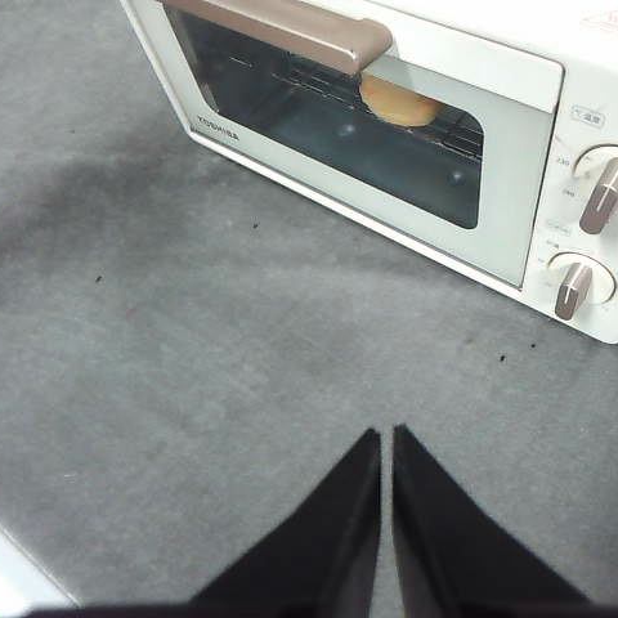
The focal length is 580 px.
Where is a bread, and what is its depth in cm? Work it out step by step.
Position in the image: (401, 106)
Edges: (359, 90), (433, 119)
Size in pixels = √((433 − 359)² + (119 − 90)²) = 79 px
True size ≈ 4.8 cm
Distance = focal length × true size ÷ size in pixels = 580 × 4.8 ÷ 79 = 35.2 cm
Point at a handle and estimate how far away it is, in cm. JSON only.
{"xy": [345, 44], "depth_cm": 25.2}
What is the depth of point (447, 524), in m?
0.082
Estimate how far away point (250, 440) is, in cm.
36.4
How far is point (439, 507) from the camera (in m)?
0.087
